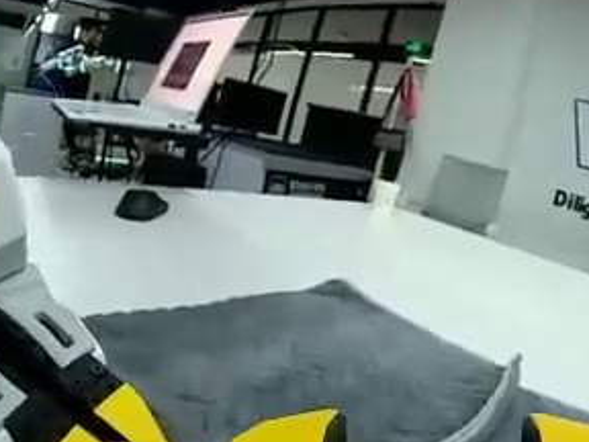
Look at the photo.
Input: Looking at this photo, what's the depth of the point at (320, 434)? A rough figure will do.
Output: 0.1 m
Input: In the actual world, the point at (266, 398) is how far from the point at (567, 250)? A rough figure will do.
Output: 2.7 m
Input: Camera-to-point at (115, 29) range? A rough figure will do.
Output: 2.5 m
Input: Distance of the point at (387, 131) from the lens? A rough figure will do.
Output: 2.9 m
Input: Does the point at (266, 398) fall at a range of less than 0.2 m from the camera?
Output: No
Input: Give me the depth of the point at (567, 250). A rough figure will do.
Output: 2.3 m
